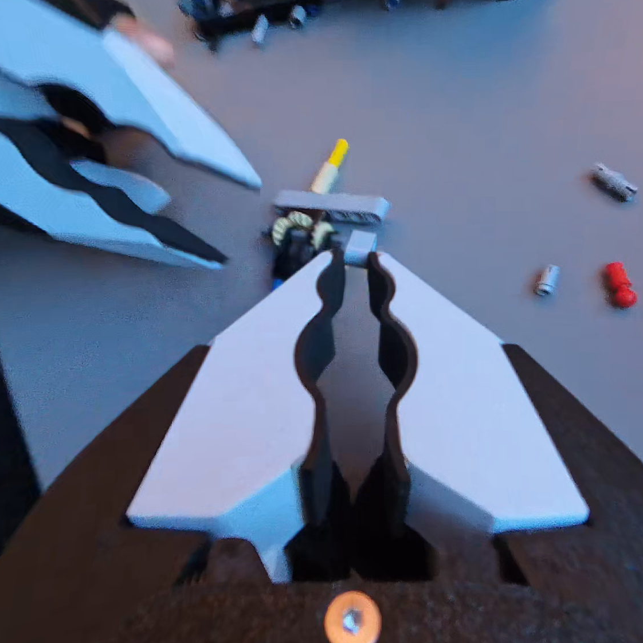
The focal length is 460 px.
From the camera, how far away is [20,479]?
0.234 meters

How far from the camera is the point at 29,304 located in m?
0.263

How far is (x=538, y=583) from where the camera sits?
5.6cm

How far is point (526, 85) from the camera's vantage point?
0.179 m

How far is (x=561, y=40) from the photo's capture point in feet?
0.587

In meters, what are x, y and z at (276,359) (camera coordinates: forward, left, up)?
(0.093, 0.008, -0.007)

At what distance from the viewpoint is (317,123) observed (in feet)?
0.729

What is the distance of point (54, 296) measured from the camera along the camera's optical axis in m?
0.256

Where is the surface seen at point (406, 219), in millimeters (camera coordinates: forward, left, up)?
(182, -35, 42)

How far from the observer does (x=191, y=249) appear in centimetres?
17.3

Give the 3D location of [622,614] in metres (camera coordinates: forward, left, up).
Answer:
(0.052, -0.035, -0.034)

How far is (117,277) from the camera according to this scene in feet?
0.790
